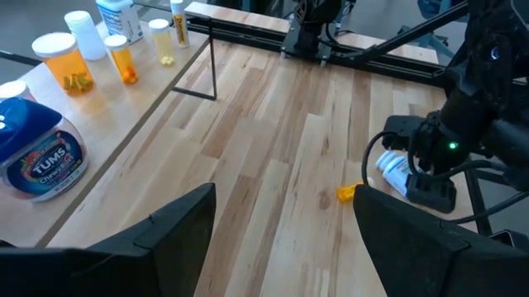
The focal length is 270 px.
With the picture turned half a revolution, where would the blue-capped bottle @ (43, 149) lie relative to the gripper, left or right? right
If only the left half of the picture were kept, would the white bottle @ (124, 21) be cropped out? no
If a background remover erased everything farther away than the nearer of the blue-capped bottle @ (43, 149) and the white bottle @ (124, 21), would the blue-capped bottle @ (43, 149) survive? yes
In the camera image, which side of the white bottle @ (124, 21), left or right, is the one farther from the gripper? left
